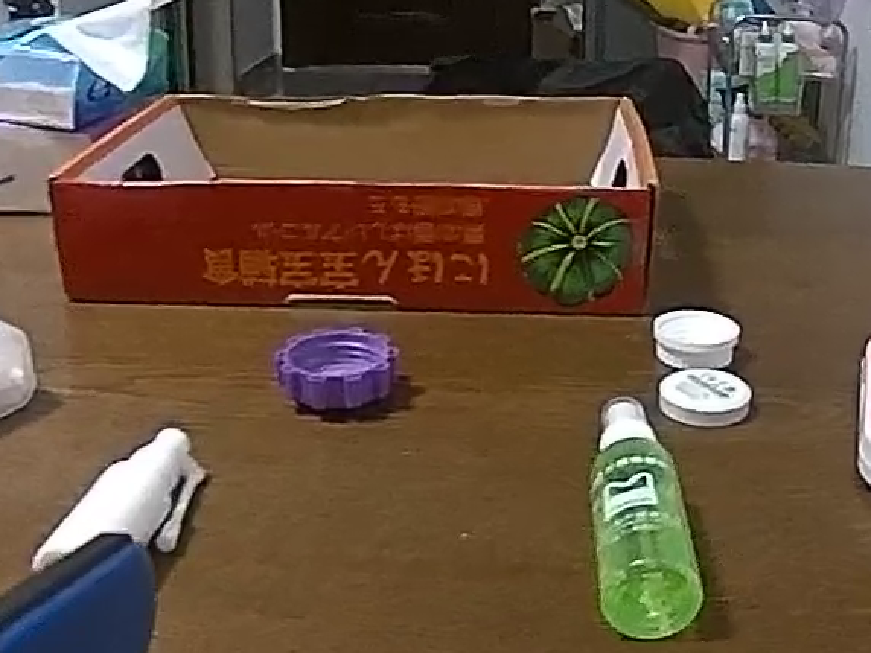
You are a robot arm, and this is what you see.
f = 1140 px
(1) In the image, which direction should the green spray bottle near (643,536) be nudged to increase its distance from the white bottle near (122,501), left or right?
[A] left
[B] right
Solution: [B]
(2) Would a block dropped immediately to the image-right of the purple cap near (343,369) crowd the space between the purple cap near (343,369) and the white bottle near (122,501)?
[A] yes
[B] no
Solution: [B]
